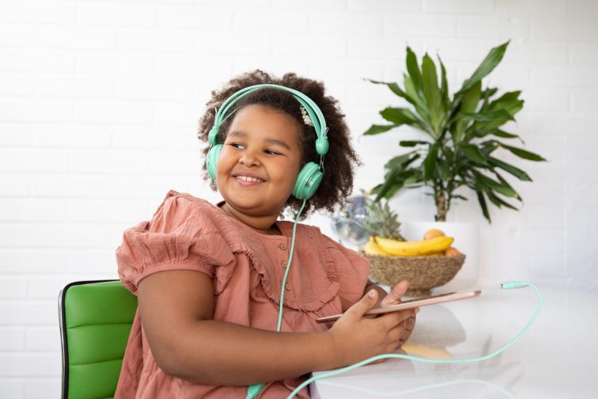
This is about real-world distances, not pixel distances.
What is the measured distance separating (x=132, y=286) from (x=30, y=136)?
1.81 m

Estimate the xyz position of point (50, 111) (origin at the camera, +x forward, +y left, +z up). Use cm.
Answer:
(243, 113, 40)

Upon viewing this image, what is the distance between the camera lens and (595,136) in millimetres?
2598

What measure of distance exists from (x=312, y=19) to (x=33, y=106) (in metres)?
1.35

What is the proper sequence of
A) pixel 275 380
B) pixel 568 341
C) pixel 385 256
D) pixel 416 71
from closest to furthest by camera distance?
pixel 275 380, pixel 568 341, pixel 385 256, pixel 416 71

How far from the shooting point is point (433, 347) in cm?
100

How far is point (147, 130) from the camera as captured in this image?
8.05 feet

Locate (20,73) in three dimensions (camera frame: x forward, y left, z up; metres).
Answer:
(2.42, 1.26, 0.57)

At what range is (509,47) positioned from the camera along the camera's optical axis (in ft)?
8.45

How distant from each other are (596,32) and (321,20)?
1348 millimetres

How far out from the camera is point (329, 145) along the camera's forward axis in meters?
1.34

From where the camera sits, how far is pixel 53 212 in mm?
2412

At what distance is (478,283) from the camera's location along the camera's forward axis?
253cm

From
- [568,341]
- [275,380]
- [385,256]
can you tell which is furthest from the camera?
[385,256]

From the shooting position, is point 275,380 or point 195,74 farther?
point 195,74

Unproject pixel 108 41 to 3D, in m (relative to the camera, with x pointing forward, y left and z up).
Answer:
(2.45, 0.88, 0.73)

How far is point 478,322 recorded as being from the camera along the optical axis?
4.41 ft

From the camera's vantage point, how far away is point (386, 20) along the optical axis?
2535mm

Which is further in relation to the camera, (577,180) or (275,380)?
(577,180)

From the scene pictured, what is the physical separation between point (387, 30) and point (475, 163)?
2.55 ft

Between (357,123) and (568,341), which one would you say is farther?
(357,123)

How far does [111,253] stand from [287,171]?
157cm

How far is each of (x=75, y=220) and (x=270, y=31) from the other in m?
1.25
